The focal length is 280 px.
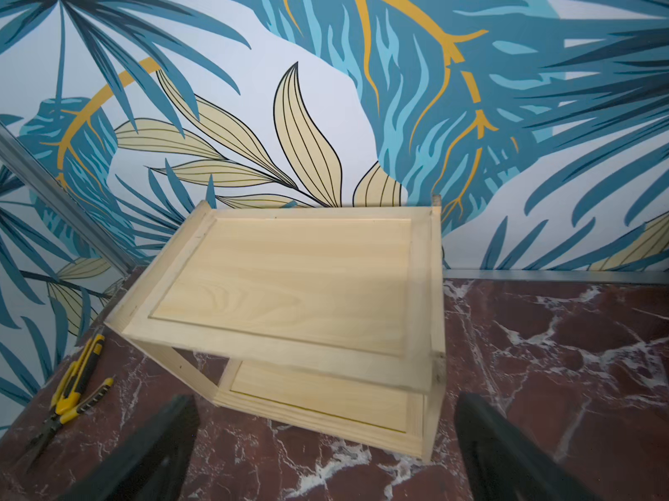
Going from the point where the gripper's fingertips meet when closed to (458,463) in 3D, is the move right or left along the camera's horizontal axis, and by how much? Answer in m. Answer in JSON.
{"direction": "right", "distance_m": 0.145}

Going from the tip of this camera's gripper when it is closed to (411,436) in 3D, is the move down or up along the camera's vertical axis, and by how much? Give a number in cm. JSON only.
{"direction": "down", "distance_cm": 15.5}

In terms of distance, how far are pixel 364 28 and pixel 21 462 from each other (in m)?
0.763

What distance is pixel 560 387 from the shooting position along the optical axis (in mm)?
368

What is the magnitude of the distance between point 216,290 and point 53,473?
0.416m

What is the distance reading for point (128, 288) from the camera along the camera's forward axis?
0.649 m

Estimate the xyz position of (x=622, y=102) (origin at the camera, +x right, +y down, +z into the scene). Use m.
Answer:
(0.322, -0.154, 0.324)

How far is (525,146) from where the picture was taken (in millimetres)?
372

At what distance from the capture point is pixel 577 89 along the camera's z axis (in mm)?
322

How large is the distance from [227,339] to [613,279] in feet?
1.862

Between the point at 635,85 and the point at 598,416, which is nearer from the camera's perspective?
the point at 635,85

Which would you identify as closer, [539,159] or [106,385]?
[539,159]

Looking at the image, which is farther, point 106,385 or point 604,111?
point 106,385

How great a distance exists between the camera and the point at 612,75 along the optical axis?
310 millimetres

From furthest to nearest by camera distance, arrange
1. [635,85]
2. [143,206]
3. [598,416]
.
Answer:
[143,206]
[598,416]
[635,85]

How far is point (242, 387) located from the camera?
415mm

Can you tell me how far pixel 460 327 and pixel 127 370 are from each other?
0.581m

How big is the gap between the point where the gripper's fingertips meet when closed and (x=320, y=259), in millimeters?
200

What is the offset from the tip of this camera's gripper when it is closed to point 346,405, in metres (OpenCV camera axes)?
(0.018, 0.142, 0.279)

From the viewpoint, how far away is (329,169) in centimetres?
44.2

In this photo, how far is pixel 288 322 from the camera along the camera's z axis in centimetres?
25.0

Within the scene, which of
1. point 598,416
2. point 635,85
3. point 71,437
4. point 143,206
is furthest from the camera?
point 143,206

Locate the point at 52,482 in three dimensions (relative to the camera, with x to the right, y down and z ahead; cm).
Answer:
(-41.3, 31.7, 40.1)

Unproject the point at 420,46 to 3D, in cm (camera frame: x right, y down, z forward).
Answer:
(9.6, -21.6, 31.9)

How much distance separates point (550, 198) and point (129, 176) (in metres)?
0.713

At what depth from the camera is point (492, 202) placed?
0.434m

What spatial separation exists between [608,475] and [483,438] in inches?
14.74
